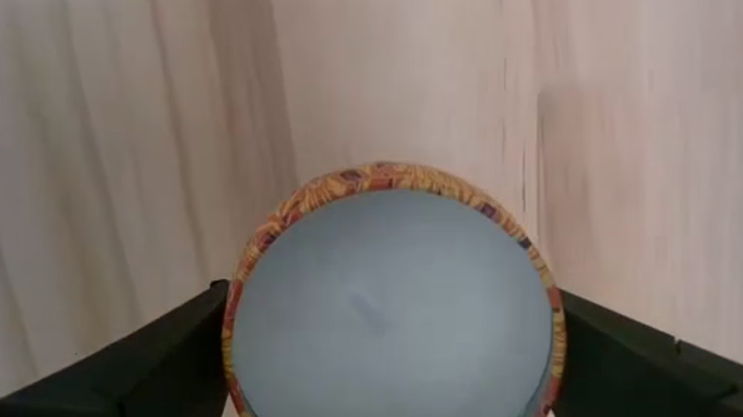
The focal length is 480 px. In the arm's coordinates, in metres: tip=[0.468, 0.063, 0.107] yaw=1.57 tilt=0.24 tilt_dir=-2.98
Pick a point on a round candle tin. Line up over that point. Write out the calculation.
Round candle tin: at (392, 321)
Going straight down, the gripper lands at: (386, 306)
Error right in the image ≈ 0.000 m
Error up in the image ≈ 0.003 m
Image right, in the arm's axes = (cos(yaw), sin(yaw)) = (cos(1.57), sin(1.57)) = (0.001, 1.000)
Image up, in the arm's axes = (-sin(yaw), cos(yaw)) = (-1.000, 0.001)
Move = error right × image right + error up × image up = 0.000 × (0.001, 1.000) + 0.003 × (-1.000, 0.001) = (-0.003, 0.000) m
Target = tip + move = (0.468, 0.063) + (-0.003, 0.000) = (0.465, 0.063) m
Length of the move = √((-0.003)² + 0.000²) = 0.003 m
Lined up before the move (within 0.02 m)? 0.003 < 0.02, so yes
